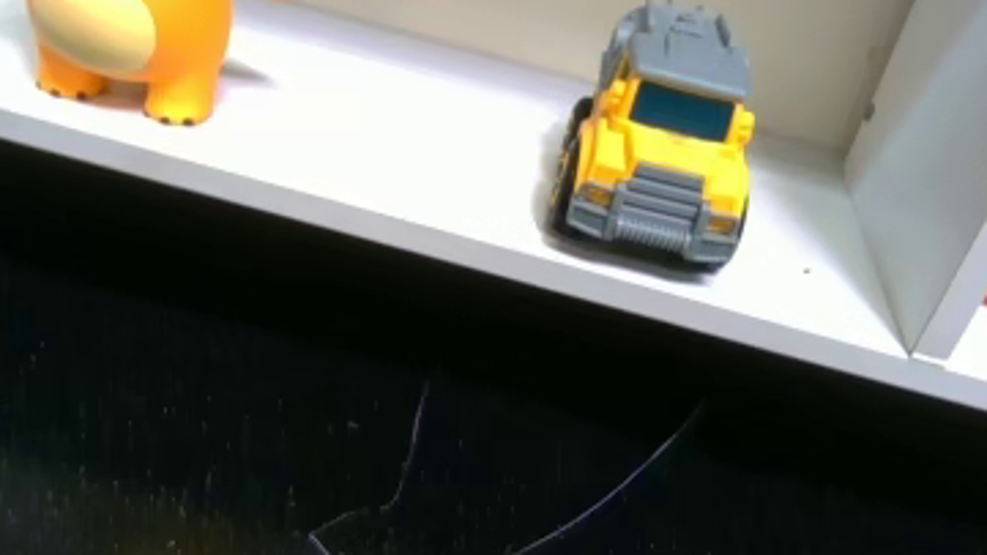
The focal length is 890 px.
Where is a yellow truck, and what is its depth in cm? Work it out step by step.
Location: (654, 159)
Edge pixels: (639, 246), (694, 9)
Size in pixels = √((694 − 639)² + (246 − 9)²) = 243 px
Actual size ≈ 7.9 cm
Distance = focal length × actual size / size in pixels = 890 × 7.9 / 243 = 28.9 cm
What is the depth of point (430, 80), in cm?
40.8
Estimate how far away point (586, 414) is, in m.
0.389
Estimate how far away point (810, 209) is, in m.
0.380
